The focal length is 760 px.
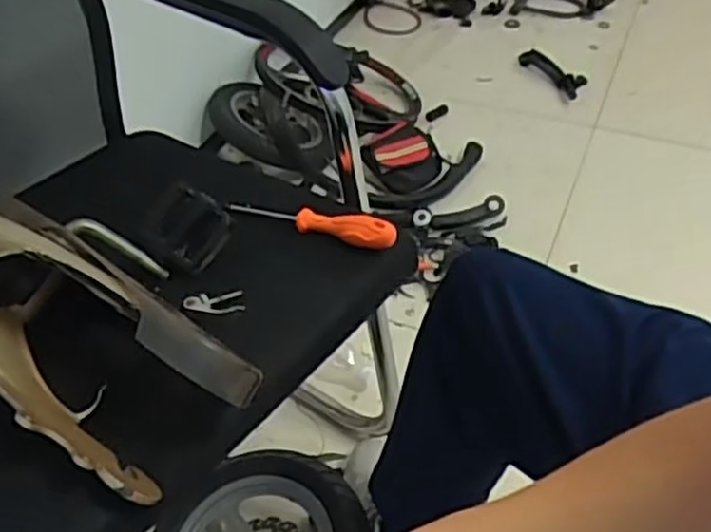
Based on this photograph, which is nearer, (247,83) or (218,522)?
(218,522)

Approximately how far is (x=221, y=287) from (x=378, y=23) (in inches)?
67.04

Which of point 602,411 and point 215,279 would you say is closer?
point 602,411

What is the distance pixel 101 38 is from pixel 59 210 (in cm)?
22.0

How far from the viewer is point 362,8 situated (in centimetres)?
230.1

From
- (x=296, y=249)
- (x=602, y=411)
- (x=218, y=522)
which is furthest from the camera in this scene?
(x=218, y=522)

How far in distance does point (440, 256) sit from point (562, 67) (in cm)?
79.3

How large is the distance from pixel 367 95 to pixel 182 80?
0.438m

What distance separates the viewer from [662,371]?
526 millimetres

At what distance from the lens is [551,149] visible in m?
1.745

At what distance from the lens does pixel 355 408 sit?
4.050ft

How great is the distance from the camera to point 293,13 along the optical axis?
30.23 inches

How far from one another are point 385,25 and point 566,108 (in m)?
0.641

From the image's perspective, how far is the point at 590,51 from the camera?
2.083m

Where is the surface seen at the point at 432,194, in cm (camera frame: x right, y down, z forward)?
(16.5, -15.5, 163.2)

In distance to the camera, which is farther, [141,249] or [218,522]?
[218,522]

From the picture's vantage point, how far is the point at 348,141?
0.858 meters

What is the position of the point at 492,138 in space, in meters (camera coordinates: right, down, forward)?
(0.323, -0.301, 1.783)

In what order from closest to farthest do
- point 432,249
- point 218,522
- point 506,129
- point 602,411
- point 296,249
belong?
1. point 602,411
2. point 296,249
3. point 218,522
4. point 432,249
5. point 506,129

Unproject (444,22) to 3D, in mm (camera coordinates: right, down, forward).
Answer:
(263, -721, 2239)

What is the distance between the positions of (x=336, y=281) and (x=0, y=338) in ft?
1.021

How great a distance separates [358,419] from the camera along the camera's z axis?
1.174 metres

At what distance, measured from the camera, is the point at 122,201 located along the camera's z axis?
0.975 metres
